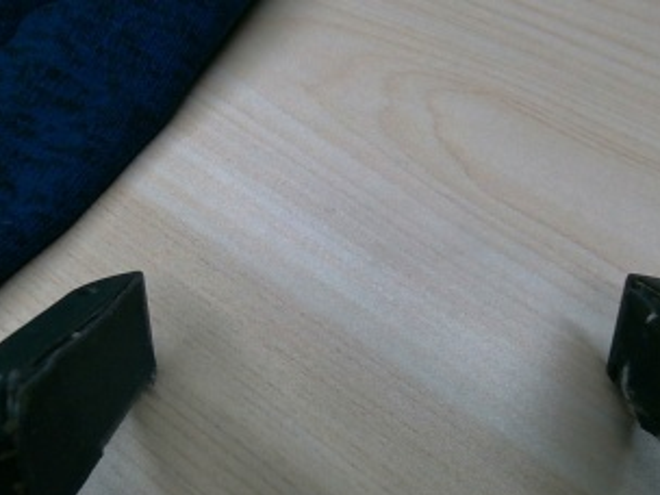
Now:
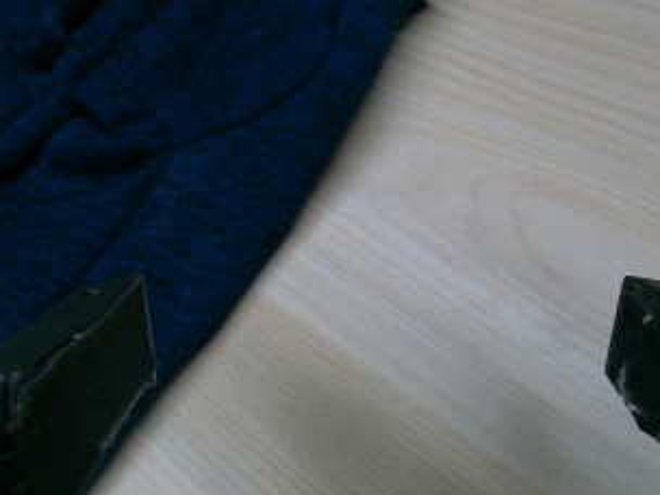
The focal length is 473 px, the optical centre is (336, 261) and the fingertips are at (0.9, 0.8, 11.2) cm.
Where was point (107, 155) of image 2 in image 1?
out of view
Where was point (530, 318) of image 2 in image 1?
[445, 216]
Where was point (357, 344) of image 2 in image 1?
[241, 243]
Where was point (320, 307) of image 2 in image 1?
[198, 202]
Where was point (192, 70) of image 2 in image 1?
out of view
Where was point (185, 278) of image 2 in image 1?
[25, 162]
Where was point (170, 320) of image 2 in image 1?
[1, 211]
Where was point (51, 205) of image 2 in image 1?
out of view
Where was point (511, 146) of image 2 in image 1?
[430, 43]
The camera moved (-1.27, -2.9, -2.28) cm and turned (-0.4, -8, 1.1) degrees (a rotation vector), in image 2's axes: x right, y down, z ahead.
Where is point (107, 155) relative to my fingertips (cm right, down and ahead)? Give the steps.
Same point in image 1: out of view, so can't triangulate
Estimated depth ≈ 17.2 cm
Right of the camera = (x − centre x) × depth ÷ focal length = (107 − 336) × 17.2 ÷ 473 = -8.3 cm
Down from the camera = (y − centre y) × depth ÷ focal length = (155 − 261) × 17.2 ÷ 473 = -3.9 cm
Offset = (right, down, depth) − fingertips = (-8.3, -3.9, 17.2) − (0.9, 0.8, 11.2) = (-9.2, -4.7, 6.0) cm
Between the fingers? no
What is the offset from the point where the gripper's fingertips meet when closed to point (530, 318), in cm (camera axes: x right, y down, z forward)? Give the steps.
Same point in image 1: (445, 216)
Lens distortion: small
Without the rotation = (445, 216) rotated by (0.4, 8, -1.1) degrees = (516, 208)
Parallax in y = 208 − 318 = -110 px
Pixels from centre = 208 − 261 = -53 px
Depth = (focal length × move down − pixels from centre × move ahead) ÷ parallax = (473 × (-2.9) − (-53) × (-2.28)) ÷ (-110) = (-1371.7 − 120.84) ÷ (-110) = -1492.54 ÷ (-110) = 13.6 cm
Right of the camera = (x − centre x) × depth ÷ focal length = (530 − 336) × 13.6 ÷ 473 = 5.6 cm
Down from the camera = (y − centre y) × depth ÷ focal length = (318 − 261) × 13.6 ÷ 473 = 1.6 cm
Offset = (right, down, depth) − fingertips = (5.6, 1.6, 13.6) − (0.9, 0.8, 11.2) = (4.7, 0.8, 2.4) cm
Between the fingers? no
